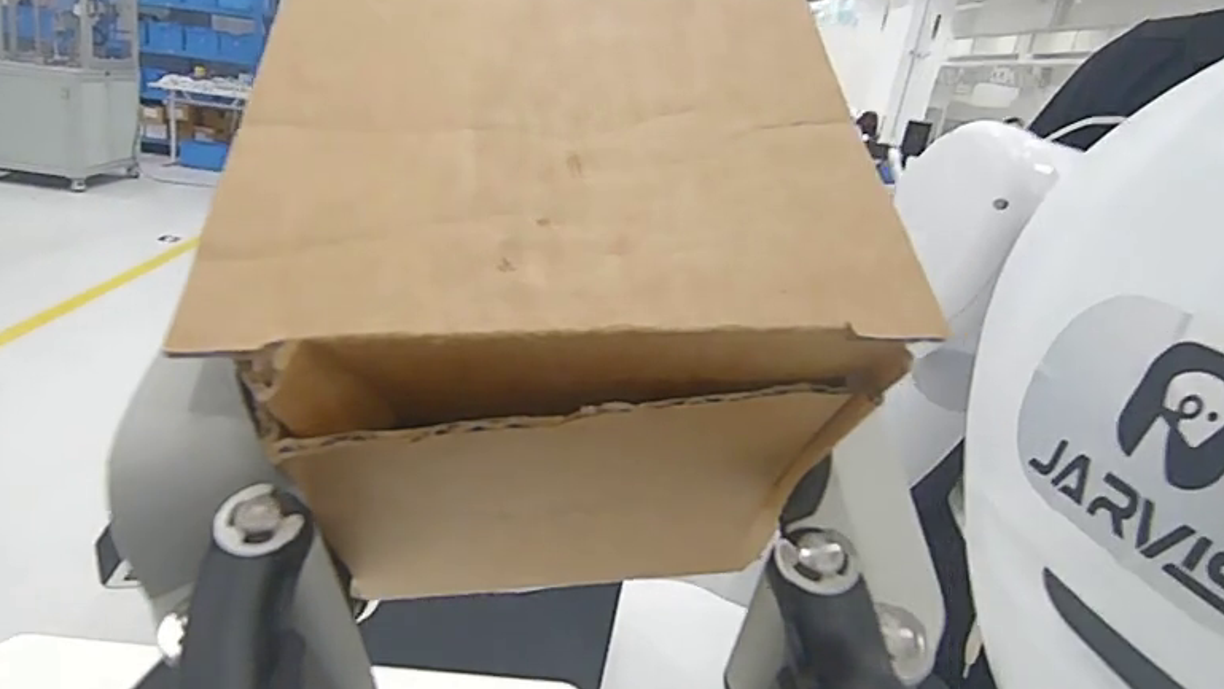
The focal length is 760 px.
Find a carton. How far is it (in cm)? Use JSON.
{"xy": [540, 190], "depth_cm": 9.7}
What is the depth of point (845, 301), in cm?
8.7
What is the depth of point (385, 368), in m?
0.089
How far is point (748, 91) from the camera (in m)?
0.109
